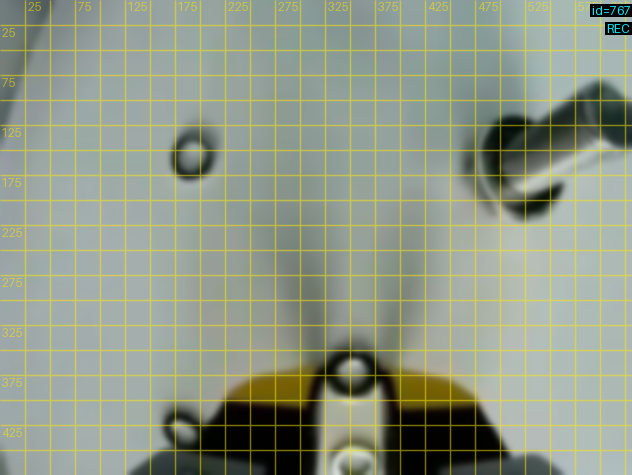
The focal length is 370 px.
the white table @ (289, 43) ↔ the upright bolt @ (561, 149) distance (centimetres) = 11
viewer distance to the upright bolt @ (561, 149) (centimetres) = 8
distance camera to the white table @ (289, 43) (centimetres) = 14
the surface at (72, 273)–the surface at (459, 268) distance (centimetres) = 16
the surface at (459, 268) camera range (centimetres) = 13
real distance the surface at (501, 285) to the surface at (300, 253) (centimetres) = 8
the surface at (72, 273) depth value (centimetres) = 14
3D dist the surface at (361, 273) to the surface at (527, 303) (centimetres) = 7
